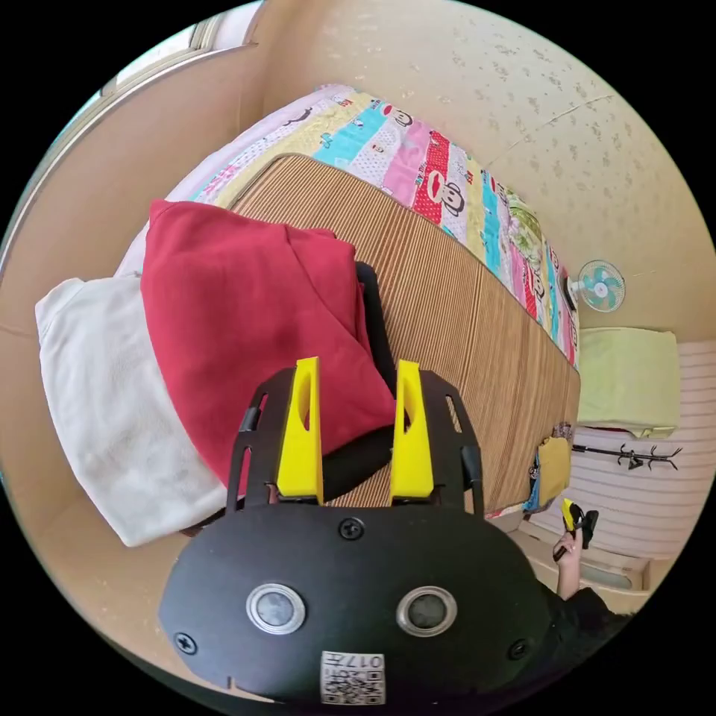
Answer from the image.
Of point (535, 390) and point (462, 331), the camera is farther from point (535, 390).
Between point (366, 492) and point (499, 245), the object deeper in the scene is point (499, 245).
The estimated depth of point (502, 324) from the camera is 56.8 cm.
